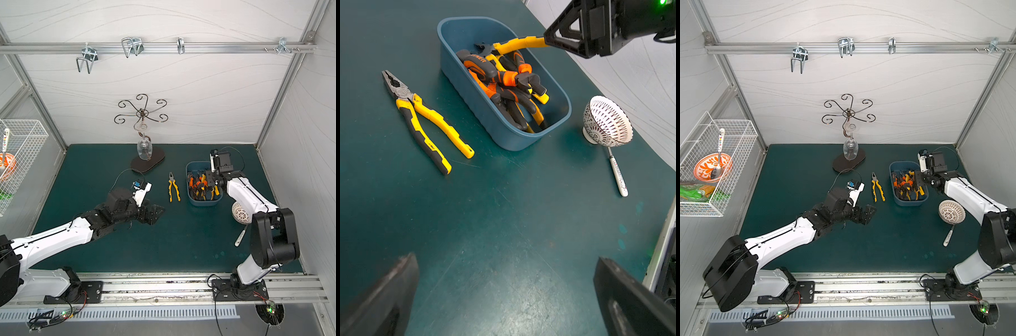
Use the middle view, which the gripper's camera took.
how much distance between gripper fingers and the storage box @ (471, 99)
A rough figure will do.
26 cm
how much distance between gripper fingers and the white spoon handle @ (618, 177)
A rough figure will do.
37 cm
